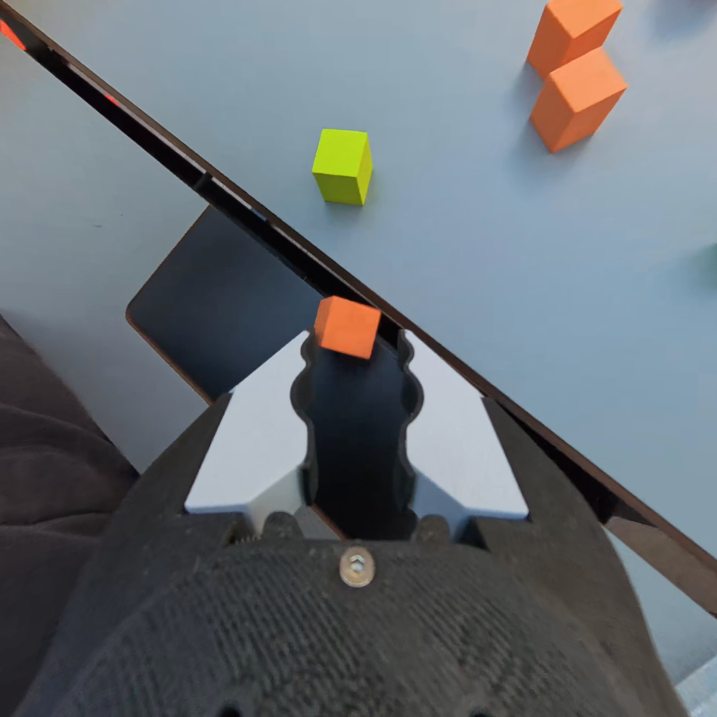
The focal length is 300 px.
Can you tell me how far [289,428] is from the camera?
0.08 metres

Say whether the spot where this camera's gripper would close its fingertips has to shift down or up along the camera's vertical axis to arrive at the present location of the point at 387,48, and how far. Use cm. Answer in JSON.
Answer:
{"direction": "up", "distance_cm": 18.1}

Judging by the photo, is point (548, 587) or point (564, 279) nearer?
point (548, 587)

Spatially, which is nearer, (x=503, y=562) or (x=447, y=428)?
(x=503, y=562)

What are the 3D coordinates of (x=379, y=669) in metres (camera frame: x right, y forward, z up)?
(0.003, 0.040, -0.041)

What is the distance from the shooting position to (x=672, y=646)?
136 mm

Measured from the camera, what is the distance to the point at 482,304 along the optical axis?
0.17 metres

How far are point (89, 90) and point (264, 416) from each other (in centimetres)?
33.5

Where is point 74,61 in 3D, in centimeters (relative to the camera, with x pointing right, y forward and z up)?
(-22.2, 23.6, 23.2)

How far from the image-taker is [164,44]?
218mm

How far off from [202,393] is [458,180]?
0.20 metres

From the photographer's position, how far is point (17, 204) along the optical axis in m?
0.23

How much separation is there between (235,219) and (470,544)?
22.2cm

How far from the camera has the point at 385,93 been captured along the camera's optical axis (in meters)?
0.19

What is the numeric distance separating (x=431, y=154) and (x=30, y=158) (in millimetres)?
297

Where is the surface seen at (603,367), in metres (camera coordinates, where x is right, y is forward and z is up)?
(0.124, 0.152, -0.004)

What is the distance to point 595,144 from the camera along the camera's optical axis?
0.16 meters

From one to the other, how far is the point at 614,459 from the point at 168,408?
24.9cm

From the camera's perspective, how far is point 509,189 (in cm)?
16.9

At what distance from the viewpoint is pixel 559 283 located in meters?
0.16

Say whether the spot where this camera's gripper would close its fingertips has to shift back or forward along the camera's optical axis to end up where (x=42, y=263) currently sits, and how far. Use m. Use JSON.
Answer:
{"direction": "forward", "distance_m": 0.064}

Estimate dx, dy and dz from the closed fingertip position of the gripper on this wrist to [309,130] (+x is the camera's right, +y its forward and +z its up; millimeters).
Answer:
(-31, 40, 132)

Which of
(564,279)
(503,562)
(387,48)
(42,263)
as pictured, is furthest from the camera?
(42,263)

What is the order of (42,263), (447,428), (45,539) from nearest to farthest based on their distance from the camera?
1. (447,428)
2. (45,539)
3. (42,263)

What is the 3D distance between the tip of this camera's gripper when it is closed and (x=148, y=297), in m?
0.15

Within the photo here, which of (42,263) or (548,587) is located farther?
(42,263)

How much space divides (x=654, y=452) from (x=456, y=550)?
15.6 centimetres
